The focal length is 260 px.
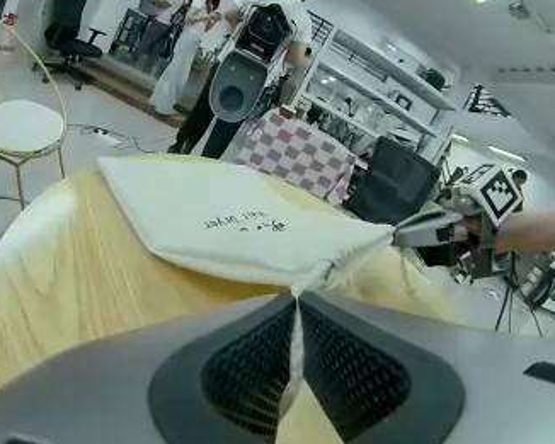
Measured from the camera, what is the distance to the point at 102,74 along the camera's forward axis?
2799mm

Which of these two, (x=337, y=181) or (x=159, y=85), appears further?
(x=159, y=85)

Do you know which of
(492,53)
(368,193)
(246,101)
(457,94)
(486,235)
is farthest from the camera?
(457,94)

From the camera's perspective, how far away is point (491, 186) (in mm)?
288

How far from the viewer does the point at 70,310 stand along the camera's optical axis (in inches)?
5.70

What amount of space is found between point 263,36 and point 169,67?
5.424 ft

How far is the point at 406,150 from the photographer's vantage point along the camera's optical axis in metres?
1.595

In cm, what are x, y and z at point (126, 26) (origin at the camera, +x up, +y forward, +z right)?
(341.8, 346.9, -285.3)

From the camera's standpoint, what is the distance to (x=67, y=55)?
210.8 centimetres

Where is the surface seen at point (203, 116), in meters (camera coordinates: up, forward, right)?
(0.827, 1.900, -0.605)

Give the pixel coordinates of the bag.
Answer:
(230, 225)

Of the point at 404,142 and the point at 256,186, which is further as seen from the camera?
the point at 404,142

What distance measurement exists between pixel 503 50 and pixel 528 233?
4217 millimetres

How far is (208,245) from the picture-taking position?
253mm

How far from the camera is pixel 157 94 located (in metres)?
2.649

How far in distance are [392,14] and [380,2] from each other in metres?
0.307

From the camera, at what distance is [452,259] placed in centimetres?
35.2

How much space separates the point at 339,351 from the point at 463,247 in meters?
0.349
